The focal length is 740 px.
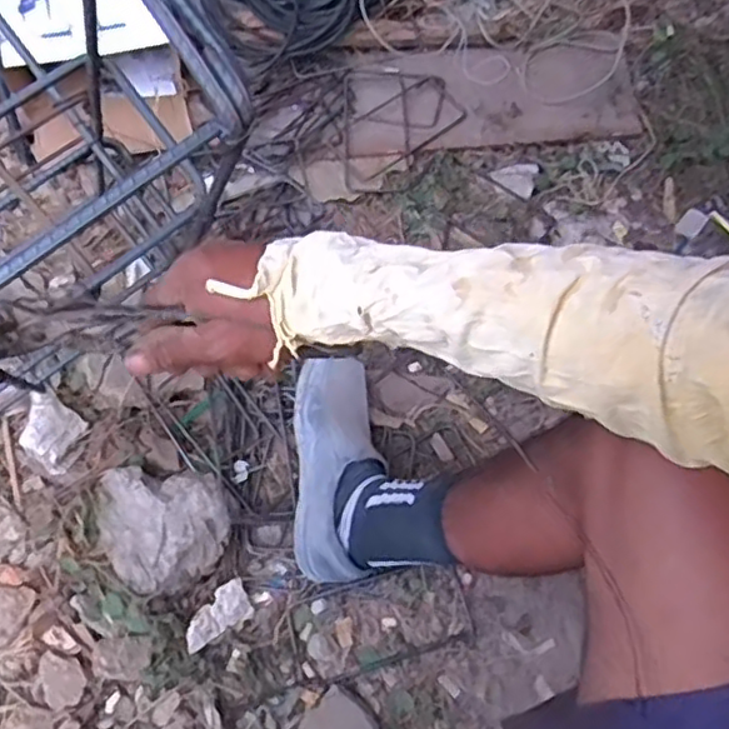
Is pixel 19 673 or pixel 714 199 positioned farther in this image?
pixel 714 199

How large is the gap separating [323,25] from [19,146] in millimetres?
454

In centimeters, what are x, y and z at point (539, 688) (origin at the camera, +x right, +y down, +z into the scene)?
(18.4, 34.4, 83.6)

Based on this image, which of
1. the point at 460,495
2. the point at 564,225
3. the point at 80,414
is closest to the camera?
the point at 460,495

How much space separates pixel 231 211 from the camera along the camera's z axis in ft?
3.32

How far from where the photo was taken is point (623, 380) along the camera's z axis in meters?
0.34

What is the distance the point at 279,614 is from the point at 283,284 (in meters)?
0.55

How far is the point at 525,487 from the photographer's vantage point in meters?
0.60

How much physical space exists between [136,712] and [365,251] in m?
0.62

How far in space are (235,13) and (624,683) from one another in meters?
0.98

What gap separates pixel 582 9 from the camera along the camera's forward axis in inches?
44.17

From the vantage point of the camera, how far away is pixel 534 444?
581 millimetres

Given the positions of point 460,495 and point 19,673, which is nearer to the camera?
point 460,495

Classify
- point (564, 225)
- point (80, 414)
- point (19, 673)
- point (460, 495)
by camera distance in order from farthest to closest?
1. point (564, 225)
2. point (80, 414)
3. point (19, 673)
4. point (460, 495)

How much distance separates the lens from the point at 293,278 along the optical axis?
0.40 meters

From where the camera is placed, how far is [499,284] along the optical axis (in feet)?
1.18

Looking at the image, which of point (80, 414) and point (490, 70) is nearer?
point (80, 414)

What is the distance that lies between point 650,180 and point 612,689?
29.43 inches

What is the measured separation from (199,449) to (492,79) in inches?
26.77

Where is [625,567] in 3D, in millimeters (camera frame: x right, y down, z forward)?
(165, 128, 497)

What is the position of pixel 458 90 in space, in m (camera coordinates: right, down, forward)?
(0.135, -0.401, 1.076)

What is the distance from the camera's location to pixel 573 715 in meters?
0.52

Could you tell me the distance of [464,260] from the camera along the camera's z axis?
0.37 meters
